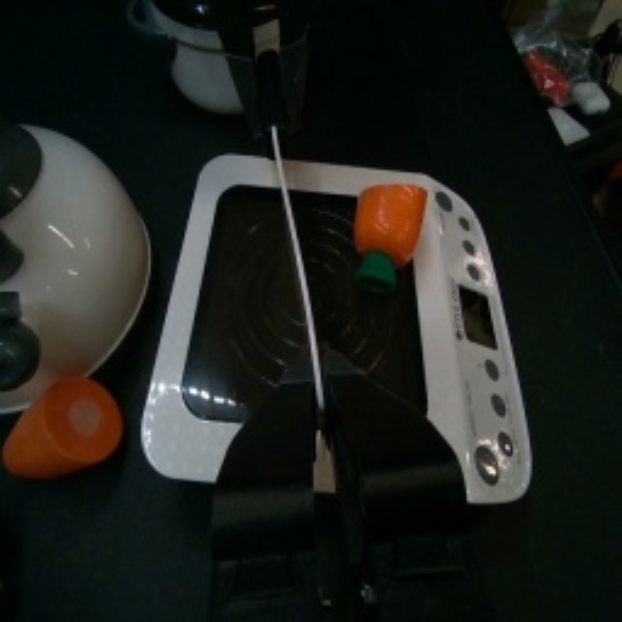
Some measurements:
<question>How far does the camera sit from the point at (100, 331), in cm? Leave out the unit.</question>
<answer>20.0</answer>
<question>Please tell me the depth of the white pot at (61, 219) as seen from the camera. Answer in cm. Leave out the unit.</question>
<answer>18.5</answer>
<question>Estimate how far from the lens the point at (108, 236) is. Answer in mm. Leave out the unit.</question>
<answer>206</answer>
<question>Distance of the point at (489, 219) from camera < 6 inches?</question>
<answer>Nope</answer>
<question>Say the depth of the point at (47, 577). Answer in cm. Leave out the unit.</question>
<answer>16.3</answer>
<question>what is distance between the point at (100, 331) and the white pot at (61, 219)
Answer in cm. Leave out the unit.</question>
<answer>4.6</answer>
